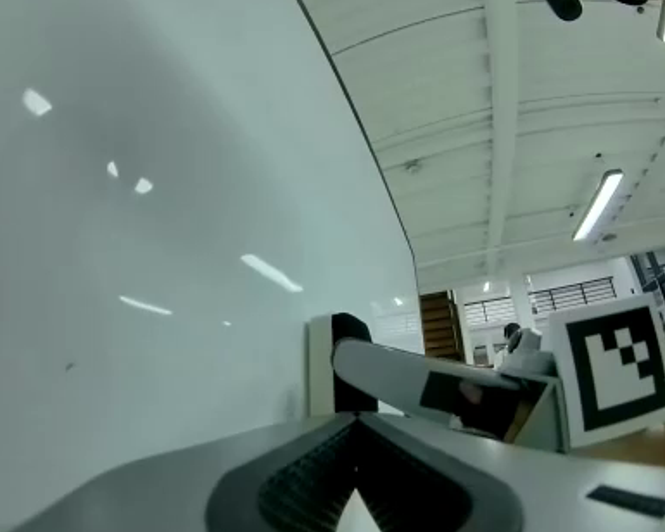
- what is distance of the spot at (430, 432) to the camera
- 7.6cm
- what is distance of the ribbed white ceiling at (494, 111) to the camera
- 130.2cm
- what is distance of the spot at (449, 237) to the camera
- 252.8cm
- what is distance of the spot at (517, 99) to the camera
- 120.0cm
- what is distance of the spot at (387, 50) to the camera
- 109.2cm
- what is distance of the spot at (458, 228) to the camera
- 239.1cm
